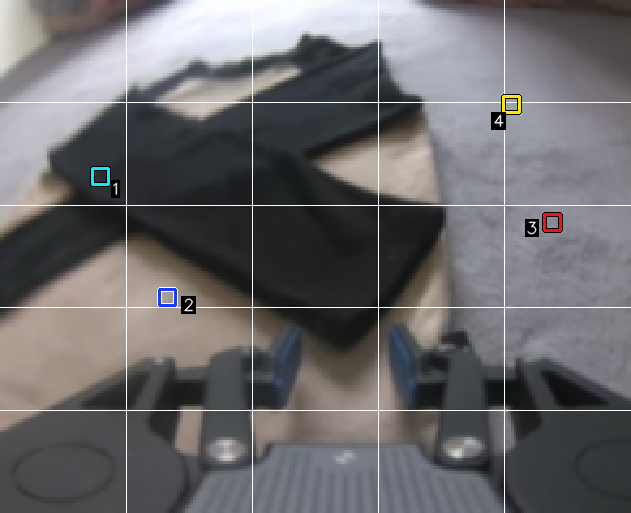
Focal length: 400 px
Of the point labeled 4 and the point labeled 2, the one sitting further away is the point labeled 4.
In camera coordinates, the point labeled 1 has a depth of 29.9 cm.
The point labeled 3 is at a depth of 19.3 cm.
